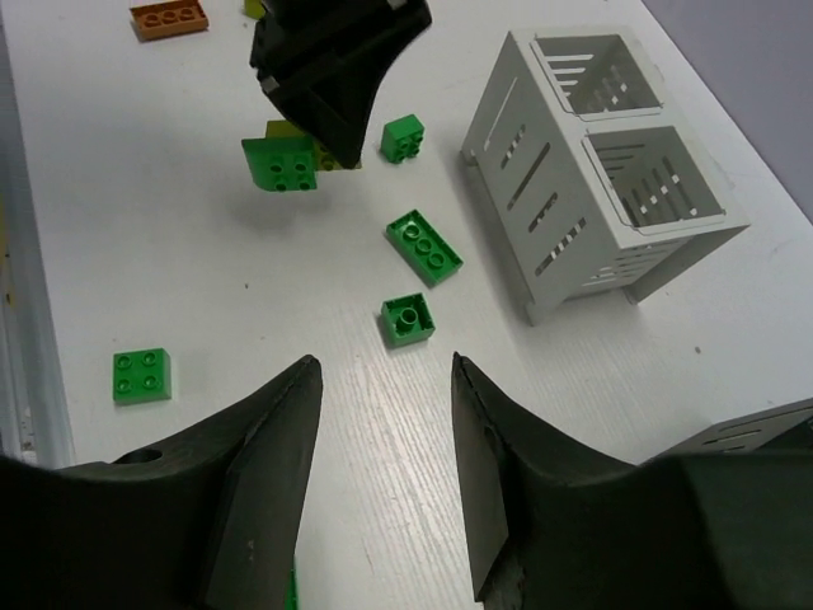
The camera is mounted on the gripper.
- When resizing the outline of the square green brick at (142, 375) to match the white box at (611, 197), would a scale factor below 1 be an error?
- Yes
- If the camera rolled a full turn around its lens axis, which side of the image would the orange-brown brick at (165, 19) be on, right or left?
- Left
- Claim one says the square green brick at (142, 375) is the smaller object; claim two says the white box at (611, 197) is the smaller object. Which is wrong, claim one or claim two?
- Claim two
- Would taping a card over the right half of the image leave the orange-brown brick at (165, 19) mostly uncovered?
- Yes
